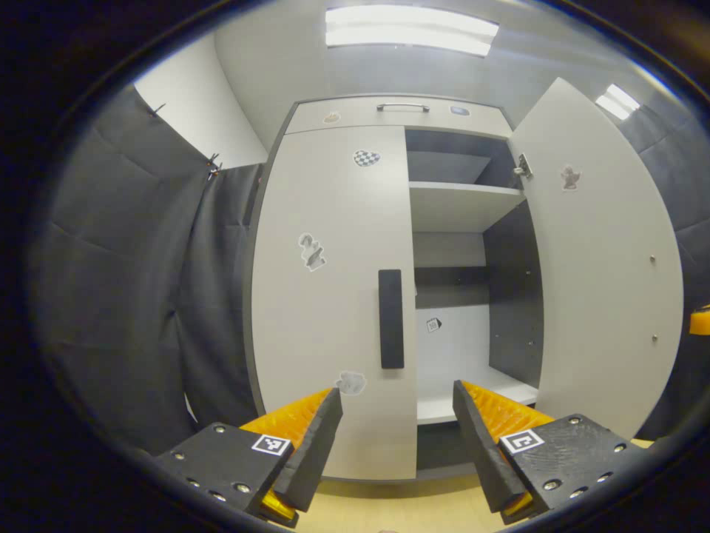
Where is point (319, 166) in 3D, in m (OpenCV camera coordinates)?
(-0.072, -0.206, 0.396)

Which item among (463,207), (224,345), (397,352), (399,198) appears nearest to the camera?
(397,352)

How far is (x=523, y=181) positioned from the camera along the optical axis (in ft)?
1.138

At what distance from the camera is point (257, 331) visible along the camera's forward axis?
34.1 cm

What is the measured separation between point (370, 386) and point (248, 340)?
208 millimetres

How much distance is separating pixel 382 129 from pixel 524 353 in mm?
605

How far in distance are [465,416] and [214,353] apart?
1041 millimetres

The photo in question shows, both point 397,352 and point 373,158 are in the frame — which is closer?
point 397,352

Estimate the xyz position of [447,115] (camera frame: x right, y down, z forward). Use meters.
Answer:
(0.192, -0.396, 0.408)

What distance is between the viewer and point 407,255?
337 mm

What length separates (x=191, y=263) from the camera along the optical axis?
89.2 centimetres

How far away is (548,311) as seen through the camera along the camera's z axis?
0.292 m

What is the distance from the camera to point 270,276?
0.356 meters

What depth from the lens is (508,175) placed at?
0.398 meters

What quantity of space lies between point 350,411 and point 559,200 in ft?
1.609

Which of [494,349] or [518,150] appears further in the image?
[494,349]

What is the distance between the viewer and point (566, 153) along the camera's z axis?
0.201m

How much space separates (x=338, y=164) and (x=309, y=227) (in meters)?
0.145

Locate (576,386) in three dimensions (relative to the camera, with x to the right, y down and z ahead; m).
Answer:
(0.306, 0.200, 0.180)

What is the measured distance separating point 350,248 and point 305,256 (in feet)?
0.235

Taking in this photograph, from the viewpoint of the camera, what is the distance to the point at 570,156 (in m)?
0.194

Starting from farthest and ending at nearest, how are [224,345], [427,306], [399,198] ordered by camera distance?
[224,345] → [427,306] → [399,198]
